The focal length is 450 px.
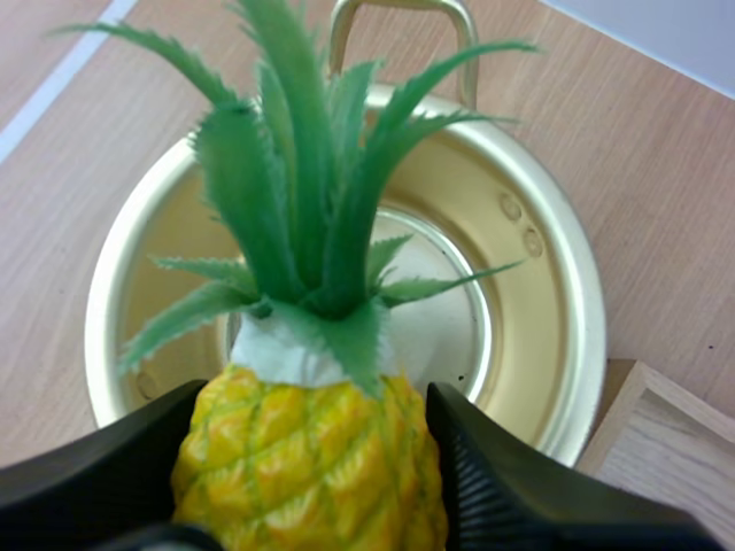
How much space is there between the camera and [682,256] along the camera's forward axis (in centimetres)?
20.6

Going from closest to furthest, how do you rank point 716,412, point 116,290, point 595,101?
point 116,290
point 716,412
point 595,101

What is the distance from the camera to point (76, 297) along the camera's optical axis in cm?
22.0

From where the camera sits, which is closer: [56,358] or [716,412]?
[716,412]

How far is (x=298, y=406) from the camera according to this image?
0.083m

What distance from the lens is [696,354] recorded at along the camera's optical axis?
19.8 centimetres

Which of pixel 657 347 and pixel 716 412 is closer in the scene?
pixel 716 412

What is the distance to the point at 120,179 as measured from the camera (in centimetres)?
23.0

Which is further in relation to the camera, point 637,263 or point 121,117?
point 121,117

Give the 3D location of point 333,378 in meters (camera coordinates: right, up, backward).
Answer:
(-0.008, -0.019, -0.086)

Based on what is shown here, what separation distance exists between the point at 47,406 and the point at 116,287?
114mm

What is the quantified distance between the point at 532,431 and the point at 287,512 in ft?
0.286

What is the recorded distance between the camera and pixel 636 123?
0.219 metres

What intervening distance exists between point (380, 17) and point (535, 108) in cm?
9.6

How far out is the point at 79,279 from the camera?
22.1cm

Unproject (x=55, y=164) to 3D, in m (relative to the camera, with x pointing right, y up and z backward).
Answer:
(-0.168, 0.061, -0.234)

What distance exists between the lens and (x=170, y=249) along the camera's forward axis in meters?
0.161

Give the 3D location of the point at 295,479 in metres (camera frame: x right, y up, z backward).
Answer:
(-0.013, -0.034, -0.076)

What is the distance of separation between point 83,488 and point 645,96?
0.880 feet

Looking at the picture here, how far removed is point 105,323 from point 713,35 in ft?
0.979

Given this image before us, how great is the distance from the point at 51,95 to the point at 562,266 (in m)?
0.275

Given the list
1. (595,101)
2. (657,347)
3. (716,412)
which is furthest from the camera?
(595,101)

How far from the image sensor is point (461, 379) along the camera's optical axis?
0.198m
